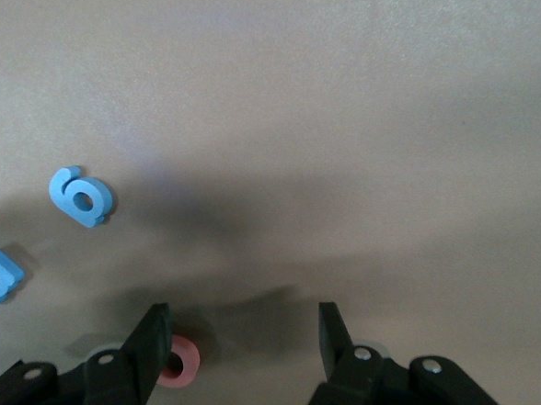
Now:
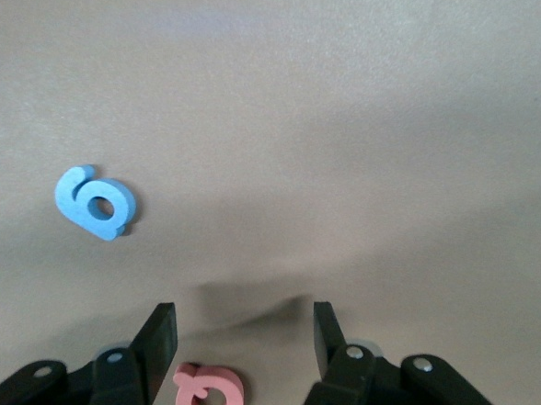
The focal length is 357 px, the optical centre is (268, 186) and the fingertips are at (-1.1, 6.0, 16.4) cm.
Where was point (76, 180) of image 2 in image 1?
[64, 179]
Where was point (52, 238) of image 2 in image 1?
[48, 223]
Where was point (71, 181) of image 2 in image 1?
[60, 179]
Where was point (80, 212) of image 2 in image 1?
[67, 204]
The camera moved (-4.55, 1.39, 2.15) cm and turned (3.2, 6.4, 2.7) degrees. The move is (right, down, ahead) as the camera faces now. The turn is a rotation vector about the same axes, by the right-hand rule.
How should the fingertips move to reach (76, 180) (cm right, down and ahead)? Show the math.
In image 1: (64, 179)
Lens distortion: small
Corrected for the turn = (64, 179) rotated by (-3.2, -6.4, -2.7) degrees = (7, 211)
Shift in x = 7 − 76 = -69 px
Pixels from centre = 7 − 268 = -261 px
Depth = (focal length × move right − pixels from centre × move ahead) / shift = (357 × (-4.55) − (-261) × 2.15) / (-69) = (-1624.35 − (-561.15)) / (-69) = -1063.2 / (-69) = 15.4 cm
Right of the camera = (x − centre x) × depth / focal length = (76 − 268) × 15.4 / 357 = -8.3 cm
Down from the camera = (y − centre y) × depth / focal length = (180 − 186) × 15.4 / 357 = -0.3 cm
Offset = (right, down, depth) − fingertips = (-8.3, -0.3, 15.4) − (-1.1, 6.0, 16.4) = (-7.2, -6.3, -1.0) cm
Would the fingertips close on that exact spot? no
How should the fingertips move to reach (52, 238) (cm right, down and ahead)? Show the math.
In image 1: (48, 223)
Lens distortion: small
Corrected for the turn = (48, 223) rotated by (-3.2, -6.4, -2.7) degrees = (-11, 259)
Shift in x = -11 − 52 = -63 px
Pixels from centre = -11 − 268 = -279 px
Depth = (focal length × move right − pixels from centre × move ahead) / shift = (357 × (-4.55) − (-279) × 2.15) / (-63) = (-1624.35 − (-599.85)) / (-63) = -1024.5 / (-63) = 16.3 cm
Right of the camera = (x − centre x) × depth / focal length = (52 − 268) × 16.3 / 357 = -9.9 cm
Down from the camera = (y − centre y) × depth / focal length = (238 − 186) × 16.3 / 357 = 2.4 cm
Offset = (right, down, depth) − fingertips = (-9.9, 2.4, 16.3) − (-1.1, 6.0, 16.4) = (-8.8, -3.6, -0.1) cm
Would the fingertips close on that exact spot? no
